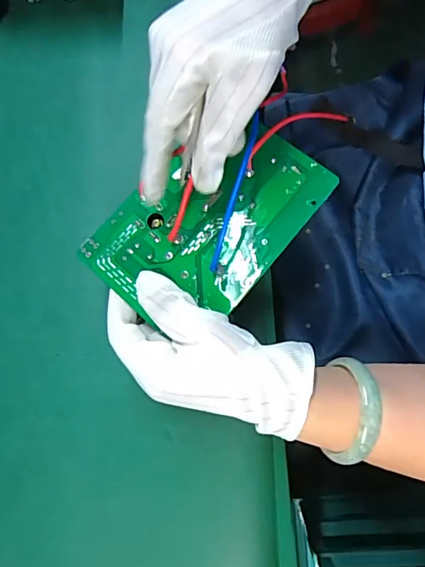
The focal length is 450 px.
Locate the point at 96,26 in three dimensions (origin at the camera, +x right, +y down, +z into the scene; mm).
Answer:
(-114, -251, 417)

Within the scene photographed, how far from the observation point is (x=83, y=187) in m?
0.389

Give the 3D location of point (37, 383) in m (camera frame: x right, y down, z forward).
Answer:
(-0.132, 0.073, 0.365)

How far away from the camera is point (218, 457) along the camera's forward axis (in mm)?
341

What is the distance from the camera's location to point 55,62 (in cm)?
41.5

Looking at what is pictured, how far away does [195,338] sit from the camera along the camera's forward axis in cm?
27.6

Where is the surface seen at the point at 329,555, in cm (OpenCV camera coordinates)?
(16.1, 36.1, 65.9)

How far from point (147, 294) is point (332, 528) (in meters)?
0.634

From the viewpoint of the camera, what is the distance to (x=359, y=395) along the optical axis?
1.011 feet

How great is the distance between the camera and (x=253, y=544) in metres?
0.331

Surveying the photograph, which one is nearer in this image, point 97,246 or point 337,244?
point 97,246

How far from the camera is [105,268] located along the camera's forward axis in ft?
1.048

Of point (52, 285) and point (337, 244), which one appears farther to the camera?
point (337, 244)

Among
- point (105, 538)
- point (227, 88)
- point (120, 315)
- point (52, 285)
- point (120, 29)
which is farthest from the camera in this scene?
point (120, 29)

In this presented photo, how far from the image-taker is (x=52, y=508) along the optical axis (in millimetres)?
350

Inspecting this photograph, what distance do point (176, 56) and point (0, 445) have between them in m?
0.303

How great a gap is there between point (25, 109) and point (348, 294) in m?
0.342

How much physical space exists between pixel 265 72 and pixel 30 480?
32.3 centimetres

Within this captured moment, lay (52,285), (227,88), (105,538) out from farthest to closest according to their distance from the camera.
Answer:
(52,285), (105,538), (227,88)

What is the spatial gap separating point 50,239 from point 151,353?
0.504ft

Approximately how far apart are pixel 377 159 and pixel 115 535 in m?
0.394

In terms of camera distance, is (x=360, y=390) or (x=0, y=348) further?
(x=0, y=348)

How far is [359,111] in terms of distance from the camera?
0.460 m
